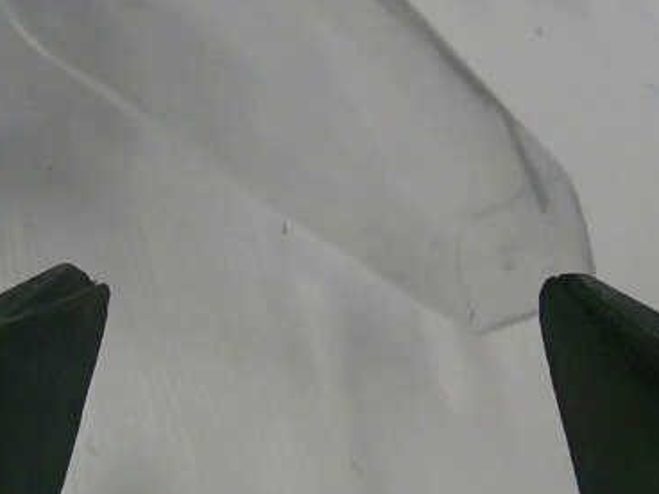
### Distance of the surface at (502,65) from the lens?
46.0 cm.

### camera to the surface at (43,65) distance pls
31.8 cm.

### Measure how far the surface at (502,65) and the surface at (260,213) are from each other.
20.2 cm.

